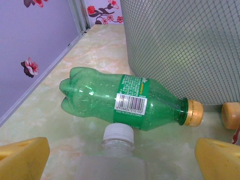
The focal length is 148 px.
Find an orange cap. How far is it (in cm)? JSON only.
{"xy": [230, 114], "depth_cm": 15.4}
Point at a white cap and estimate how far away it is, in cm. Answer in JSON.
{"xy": [118, 132], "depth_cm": 14.1}
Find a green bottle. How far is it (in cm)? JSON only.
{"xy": [123, 101], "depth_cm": 14.9}
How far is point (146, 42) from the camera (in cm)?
16.3
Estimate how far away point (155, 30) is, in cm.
14.4
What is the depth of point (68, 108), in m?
0.168
